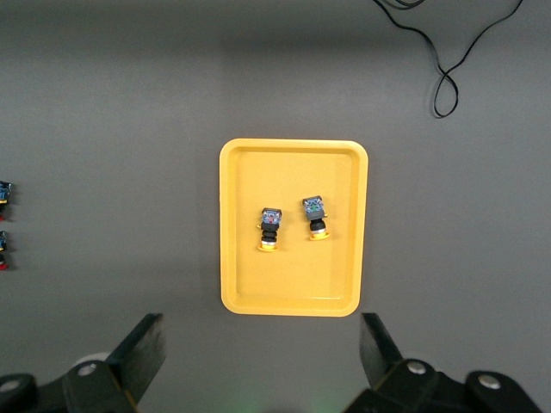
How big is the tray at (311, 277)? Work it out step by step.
True span ≈ 33.3 cm
Edges: (290, 315), (294, 140)
Span in the image = √((294 - 290)² + (315 - 140)²) = 175 px
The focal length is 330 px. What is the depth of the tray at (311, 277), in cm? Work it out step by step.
Distance = focal length · true span / span in the image = 330 · 33.3 / 175 = 62.8 cm
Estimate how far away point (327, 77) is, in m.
0.599
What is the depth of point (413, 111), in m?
0.603
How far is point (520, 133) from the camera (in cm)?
60.2
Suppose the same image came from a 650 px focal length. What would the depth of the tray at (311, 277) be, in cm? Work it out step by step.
Distance = focal length · true span / span in the image = 650 · 33.3 / 175 = 123.7 cm
